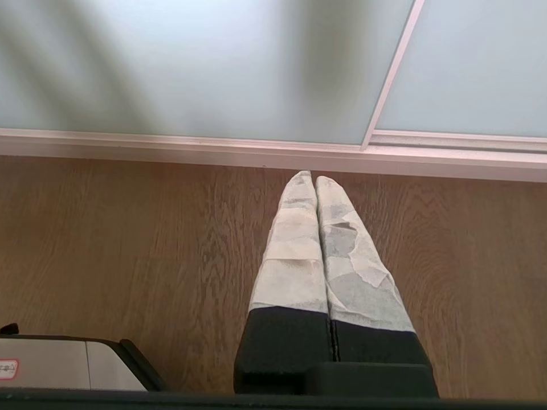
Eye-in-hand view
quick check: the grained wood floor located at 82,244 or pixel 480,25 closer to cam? Pixel 480,25.
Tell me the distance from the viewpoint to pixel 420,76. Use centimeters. 54 centimeters.
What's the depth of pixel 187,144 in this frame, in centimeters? 77 centimeters.
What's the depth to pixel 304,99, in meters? 0.62 meters.
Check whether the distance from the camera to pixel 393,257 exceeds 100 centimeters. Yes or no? No.
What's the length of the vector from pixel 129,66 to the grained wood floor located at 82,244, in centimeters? 38 centimeters.
